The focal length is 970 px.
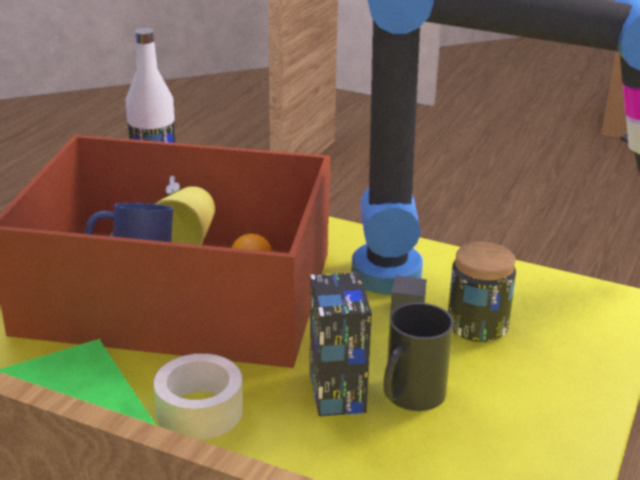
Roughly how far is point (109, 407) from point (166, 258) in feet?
0.642

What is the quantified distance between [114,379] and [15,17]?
291.4 cm

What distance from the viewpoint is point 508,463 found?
112.8 cm

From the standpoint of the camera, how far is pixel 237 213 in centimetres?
151.6

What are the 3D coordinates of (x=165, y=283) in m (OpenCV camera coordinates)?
(-0.198, 0.056, 1.243)

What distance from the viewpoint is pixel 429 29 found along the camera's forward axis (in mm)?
3769

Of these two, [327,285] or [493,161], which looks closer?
[327,285]

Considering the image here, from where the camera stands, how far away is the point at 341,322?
1127 mm

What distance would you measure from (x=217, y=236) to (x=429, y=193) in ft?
5.873

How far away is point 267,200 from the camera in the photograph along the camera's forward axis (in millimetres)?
1496

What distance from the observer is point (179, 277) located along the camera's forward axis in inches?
48.61

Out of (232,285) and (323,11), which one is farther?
(323,11)

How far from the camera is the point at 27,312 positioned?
1302mm

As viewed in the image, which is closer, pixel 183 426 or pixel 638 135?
pixel 183 426

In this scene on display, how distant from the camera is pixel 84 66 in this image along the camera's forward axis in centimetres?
397.2

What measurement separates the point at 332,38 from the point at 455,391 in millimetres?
2306

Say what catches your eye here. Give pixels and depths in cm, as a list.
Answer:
- mug (418, 356): 116.5 cm

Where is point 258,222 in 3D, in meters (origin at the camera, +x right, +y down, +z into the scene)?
(-0.096, -0.027, 1.518)
